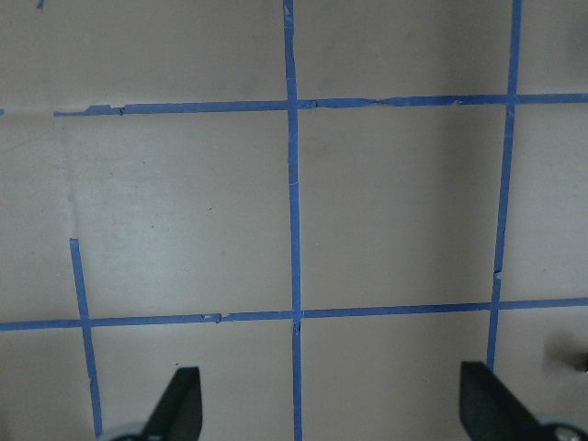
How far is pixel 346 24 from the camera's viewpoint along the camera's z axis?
43.9 centimetres

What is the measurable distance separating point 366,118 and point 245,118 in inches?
5.09

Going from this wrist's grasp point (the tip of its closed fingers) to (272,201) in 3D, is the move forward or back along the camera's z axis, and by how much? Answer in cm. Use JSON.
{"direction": "forward", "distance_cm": 31.7}

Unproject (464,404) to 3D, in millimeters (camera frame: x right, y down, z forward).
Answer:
(56, 61, 142)

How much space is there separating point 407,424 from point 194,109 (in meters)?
0.464

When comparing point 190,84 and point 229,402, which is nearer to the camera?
point 190,84

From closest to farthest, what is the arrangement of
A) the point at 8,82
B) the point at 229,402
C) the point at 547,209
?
1. the point at 8,82
2. the point at 547,209
3. the point at 229,402

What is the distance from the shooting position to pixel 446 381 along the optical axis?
536 millimetres

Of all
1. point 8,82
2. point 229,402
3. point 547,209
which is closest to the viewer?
point 8,82

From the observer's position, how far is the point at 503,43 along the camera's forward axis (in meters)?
0.448

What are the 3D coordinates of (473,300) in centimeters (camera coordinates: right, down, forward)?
(21.3, 9.6, 51.2)

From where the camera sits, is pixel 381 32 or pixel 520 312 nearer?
pixel 381 32

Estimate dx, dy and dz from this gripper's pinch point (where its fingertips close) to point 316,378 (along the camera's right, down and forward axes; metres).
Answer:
(0.014, 0.137, 0.368)

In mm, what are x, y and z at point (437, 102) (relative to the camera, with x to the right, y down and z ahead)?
(152, -127, 459)

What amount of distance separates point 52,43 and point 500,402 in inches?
19.49

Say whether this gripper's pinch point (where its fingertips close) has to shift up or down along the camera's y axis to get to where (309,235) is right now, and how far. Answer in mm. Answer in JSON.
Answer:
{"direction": "up", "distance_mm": 40}

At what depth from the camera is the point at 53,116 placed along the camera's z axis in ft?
1.471

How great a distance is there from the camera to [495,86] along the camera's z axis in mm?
458

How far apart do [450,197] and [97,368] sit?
46.2 centimetres

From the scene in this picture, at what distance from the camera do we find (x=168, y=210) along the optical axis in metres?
0.475

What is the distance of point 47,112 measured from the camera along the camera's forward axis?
1.467 ft

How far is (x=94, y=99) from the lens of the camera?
1.464 ft

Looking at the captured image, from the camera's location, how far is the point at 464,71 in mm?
453

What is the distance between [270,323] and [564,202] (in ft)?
1.209

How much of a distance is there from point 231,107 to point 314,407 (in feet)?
1.232

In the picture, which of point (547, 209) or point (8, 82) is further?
point (547, 209)

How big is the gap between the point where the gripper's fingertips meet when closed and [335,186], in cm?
33.2
